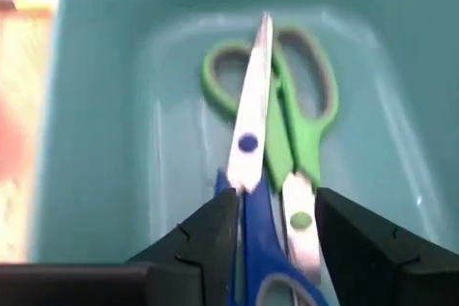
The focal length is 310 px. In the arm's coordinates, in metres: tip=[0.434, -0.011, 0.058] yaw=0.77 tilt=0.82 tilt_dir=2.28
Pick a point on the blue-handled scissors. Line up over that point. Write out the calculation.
Blue-handled scissors: at (258, 227)
Going straight down, the gripper lands at: (264, 220)
Offset right in the picture ~ -0.003 m
Offset up in the picture ~ -0.003 m
Picture right, in the arm's axes = (cos(yaw), sin(yaw)) = (cos(0.77), sin(0.77)) = (0.718, 0.696)
Picture up, in the arm's axes = (-sin(yaw), cos(yaw)) = (-0.696, 0.718)
Move = offset right * picture right + offset up * picture up = -0.003 * (0.718, 0.696) + (-0.003) * (-0.696, 0.718) = (0.000, -0.004) m
New position = tip + move = (0.434, -0.011) + (0.000, -0.004) = (0.434, -0.015) m
Distance to move = sqrt(0.000**2 + (-0.004)**2) = 0.004 m
Lined up to begin with (within 0.02 m)? 0.004 < 0.02, so yes
